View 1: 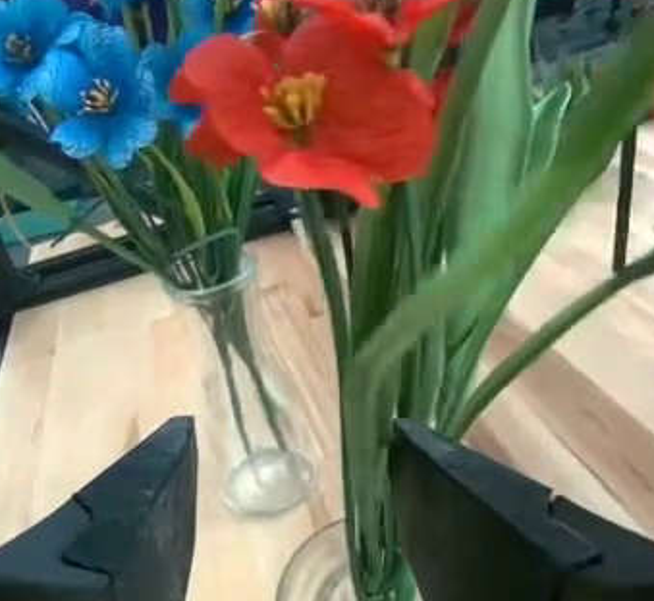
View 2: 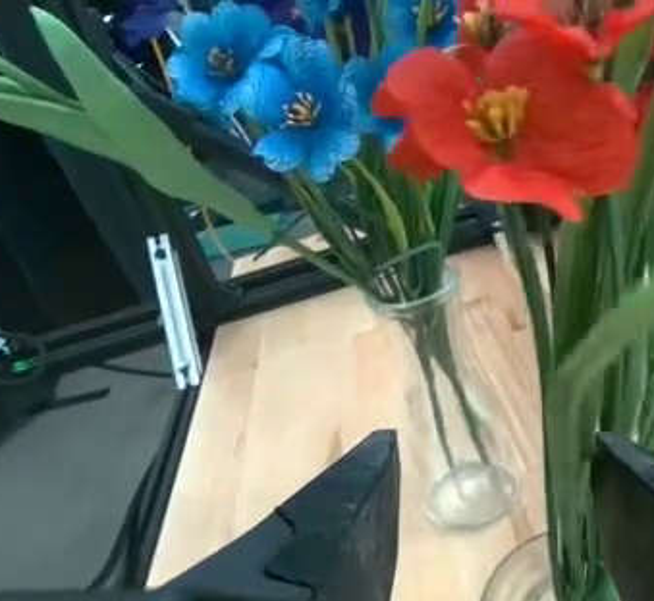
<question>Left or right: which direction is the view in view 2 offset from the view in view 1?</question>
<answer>Left.</answer>
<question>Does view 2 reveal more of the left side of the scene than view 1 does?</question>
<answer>Yes.</answer>
